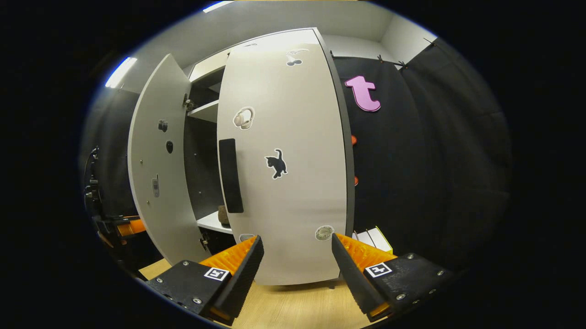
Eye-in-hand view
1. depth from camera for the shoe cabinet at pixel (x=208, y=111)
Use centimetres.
46.7
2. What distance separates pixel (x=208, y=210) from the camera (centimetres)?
54.6
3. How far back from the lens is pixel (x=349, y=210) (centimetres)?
30.9
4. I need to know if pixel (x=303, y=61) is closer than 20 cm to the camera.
no
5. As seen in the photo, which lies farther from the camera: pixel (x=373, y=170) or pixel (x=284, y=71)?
pixel (x=373, y=170)
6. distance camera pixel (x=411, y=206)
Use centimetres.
67.4
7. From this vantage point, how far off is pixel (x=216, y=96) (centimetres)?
60.2
